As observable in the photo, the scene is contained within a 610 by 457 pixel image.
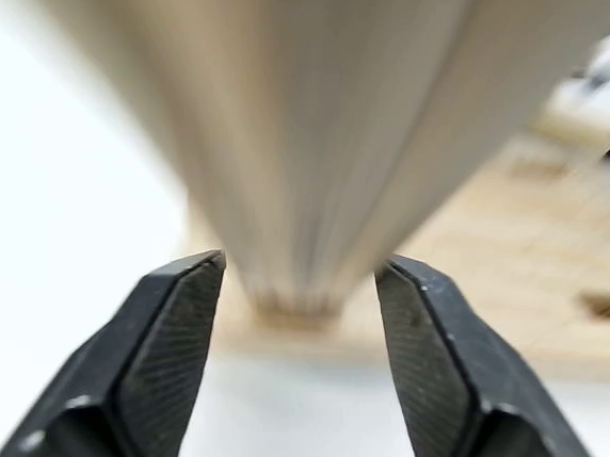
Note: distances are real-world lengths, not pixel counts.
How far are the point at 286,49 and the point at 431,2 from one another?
0.02 meters

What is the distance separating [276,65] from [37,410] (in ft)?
0.22

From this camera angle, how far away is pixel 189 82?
0.05 metres

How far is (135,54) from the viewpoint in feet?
0.17

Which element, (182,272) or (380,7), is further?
(182,272)

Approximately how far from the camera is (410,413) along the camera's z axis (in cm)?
6.8

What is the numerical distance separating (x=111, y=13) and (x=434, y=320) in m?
0.07

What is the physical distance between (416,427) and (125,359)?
0.192 feet

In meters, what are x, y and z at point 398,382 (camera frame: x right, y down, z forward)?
(0.022, 0.037, 0.075)

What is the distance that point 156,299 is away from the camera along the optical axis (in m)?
0.06

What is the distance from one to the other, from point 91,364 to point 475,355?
0.216ft

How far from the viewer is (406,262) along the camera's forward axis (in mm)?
74

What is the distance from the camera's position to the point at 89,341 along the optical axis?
0.06 meters

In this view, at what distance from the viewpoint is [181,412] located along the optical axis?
0.222 feet

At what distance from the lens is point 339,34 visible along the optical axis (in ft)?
0.14

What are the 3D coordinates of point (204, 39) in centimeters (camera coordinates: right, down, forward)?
(-1.4, -2.6, 4.6)

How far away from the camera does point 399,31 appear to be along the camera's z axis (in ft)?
0.14

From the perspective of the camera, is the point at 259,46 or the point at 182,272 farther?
the point at 182,272

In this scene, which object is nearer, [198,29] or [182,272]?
[198,29]

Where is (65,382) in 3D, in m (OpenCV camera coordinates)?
(-0.041, 0.026, 0.054)
